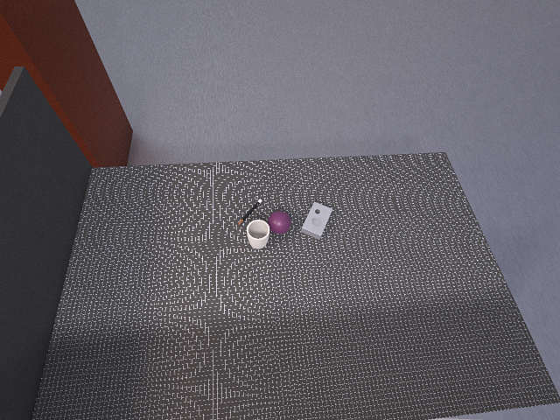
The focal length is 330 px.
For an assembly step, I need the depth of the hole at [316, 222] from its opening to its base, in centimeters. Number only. 1.0
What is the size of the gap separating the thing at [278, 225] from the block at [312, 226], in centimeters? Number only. 3.3
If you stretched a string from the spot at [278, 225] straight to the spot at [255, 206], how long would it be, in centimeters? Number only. 12.3
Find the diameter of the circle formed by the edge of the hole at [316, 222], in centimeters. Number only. 2.9
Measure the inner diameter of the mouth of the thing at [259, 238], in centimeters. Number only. 5.4
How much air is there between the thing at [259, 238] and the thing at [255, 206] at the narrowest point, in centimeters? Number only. 4.8
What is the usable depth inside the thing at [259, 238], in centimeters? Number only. 6.5
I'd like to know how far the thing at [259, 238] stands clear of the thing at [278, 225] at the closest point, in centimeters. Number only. 1.0
